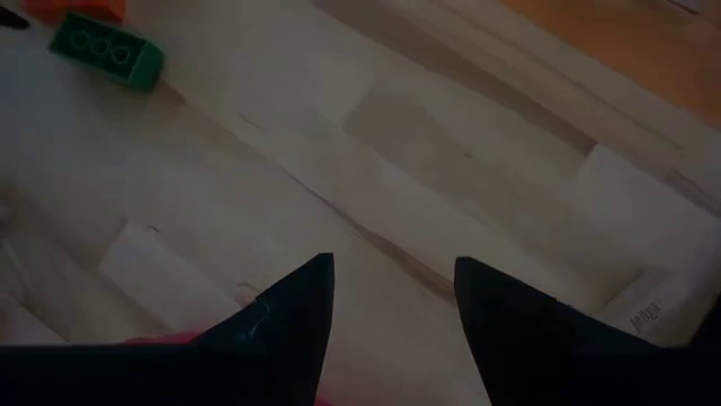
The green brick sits 273 mm from the gripper's fingertips.
